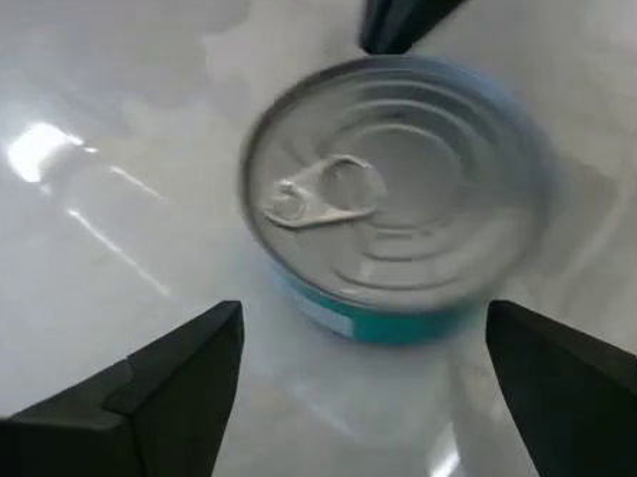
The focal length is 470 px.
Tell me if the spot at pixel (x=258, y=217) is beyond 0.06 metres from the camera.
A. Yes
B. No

A. Yes

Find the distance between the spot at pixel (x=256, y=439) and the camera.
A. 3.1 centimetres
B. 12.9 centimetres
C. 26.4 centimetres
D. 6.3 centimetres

B. 12.9 centimetres

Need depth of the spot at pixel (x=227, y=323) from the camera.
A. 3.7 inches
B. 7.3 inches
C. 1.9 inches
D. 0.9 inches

A. 3.7 inches

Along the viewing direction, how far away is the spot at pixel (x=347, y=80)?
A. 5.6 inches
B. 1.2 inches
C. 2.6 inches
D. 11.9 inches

A. 5.6 inches

